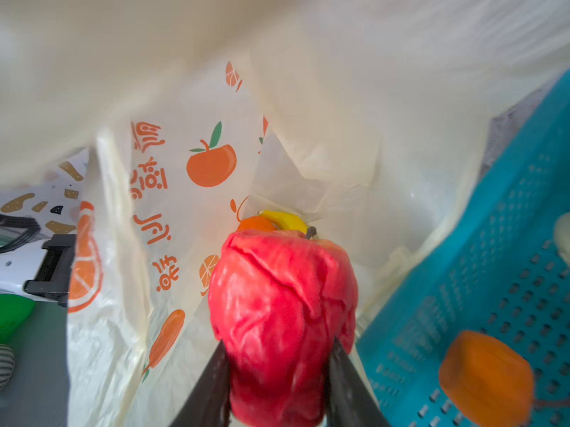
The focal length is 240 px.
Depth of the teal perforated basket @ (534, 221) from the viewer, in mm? 211 mm
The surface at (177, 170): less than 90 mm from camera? No
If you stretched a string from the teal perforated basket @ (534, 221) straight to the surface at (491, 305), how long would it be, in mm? 78 mm
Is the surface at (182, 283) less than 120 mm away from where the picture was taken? No
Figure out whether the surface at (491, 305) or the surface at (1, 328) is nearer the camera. The surface at (491, 305)
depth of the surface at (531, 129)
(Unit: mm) 154 mm
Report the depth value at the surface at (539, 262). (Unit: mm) 205 mm
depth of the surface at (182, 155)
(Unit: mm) 190 mm
